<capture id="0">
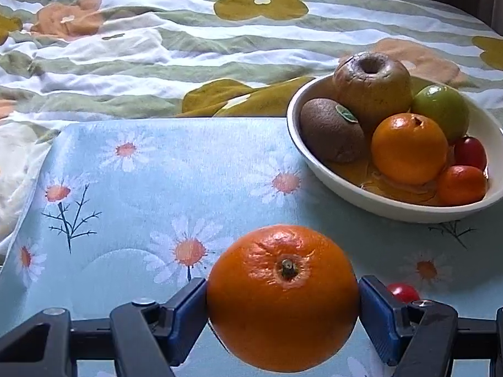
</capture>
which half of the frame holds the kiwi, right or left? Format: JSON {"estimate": "right"}
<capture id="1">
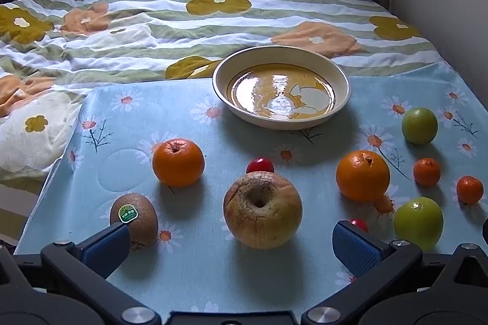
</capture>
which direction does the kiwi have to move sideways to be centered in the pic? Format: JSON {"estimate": "right"}
